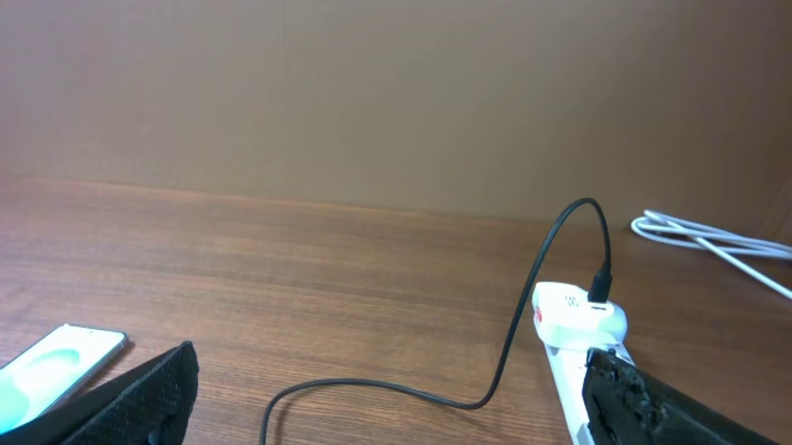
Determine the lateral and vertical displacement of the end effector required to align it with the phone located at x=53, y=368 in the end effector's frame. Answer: left by 0.266 m, down by 0.163 m
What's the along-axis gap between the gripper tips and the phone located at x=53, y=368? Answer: about 0.162 m
